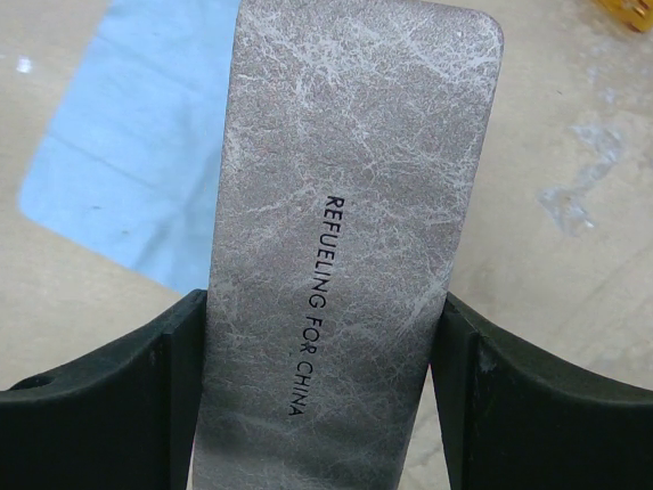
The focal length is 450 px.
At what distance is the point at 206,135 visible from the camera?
210mm

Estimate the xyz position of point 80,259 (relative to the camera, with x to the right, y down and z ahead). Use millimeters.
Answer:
(-119, 7, 213)

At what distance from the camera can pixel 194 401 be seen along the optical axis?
123 millimetres

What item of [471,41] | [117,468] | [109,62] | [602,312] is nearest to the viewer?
[117,468]

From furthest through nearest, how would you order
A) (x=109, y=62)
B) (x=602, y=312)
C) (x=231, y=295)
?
(x=602, y=312), (x=109, y=62), (x=231, y=295)

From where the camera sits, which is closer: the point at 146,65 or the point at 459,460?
the point at 459,460

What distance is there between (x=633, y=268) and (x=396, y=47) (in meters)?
0.219

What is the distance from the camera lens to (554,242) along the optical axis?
241mm

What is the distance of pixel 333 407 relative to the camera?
0.131m

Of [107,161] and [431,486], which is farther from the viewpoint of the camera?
[431,486]

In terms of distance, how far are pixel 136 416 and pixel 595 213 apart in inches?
9.63

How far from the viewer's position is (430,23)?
10.6 centimetres

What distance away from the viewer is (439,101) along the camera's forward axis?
11.0 centimetres

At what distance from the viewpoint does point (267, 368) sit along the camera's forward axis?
0.130 meters

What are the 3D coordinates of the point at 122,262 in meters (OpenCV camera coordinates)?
(-0.099, 0.009, 0.215)

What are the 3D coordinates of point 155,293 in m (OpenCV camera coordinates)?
(-0.085, 0.024, 0.220)

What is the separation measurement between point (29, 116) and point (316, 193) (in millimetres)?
160

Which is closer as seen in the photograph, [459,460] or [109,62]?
[459,460]

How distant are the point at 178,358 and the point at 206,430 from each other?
0.039 metres

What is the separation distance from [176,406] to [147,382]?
2.0 centimetres

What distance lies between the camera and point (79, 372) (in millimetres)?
81

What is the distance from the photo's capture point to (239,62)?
11.2cm

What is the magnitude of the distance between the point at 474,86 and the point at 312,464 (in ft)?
0.383
